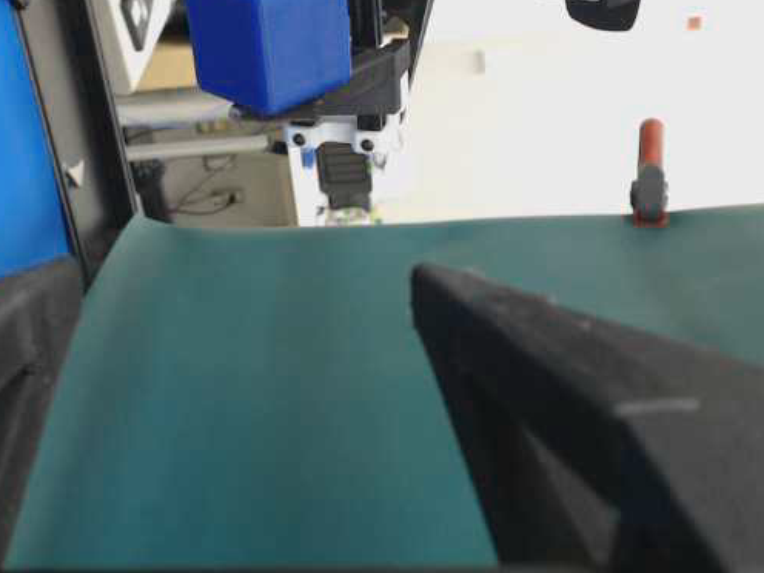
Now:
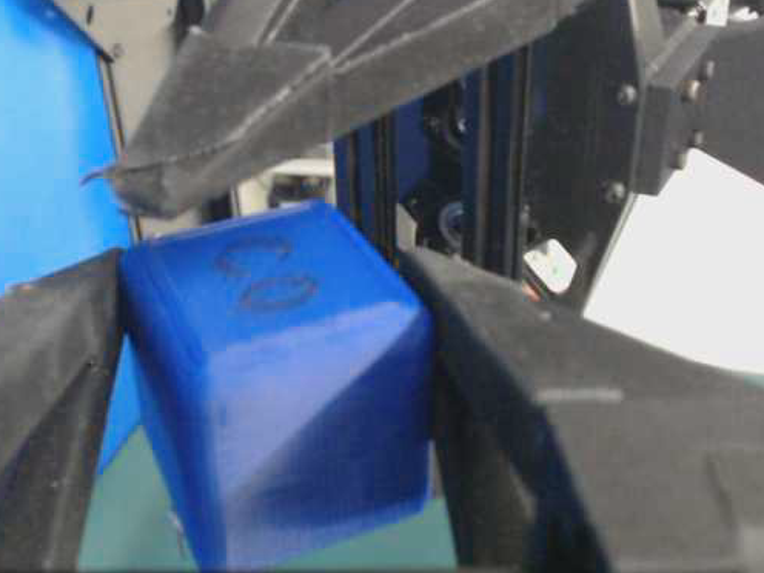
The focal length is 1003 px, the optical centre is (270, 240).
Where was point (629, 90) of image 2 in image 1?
out of view
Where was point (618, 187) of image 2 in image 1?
out of view
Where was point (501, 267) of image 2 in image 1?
[372, 27]
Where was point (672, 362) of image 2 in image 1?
on the gripper
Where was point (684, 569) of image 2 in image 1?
on the gripper
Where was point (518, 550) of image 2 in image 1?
on the gripper
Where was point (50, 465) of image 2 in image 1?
on the gripper
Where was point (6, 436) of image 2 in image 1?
on the gripper
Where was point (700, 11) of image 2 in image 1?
out of view
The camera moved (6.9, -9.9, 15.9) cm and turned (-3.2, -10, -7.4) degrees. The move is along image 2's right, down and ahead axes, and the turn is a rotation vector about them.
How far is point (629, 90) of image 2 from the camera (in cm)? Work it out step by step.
In image 1: out of view, so can't triangulate
Depth by eye ≈ 19.9 cm
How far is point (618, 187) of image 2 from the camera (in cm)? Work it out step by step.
In image 1: out of view, so can't triangulate
Depth by eye ≈ 20.8 cm
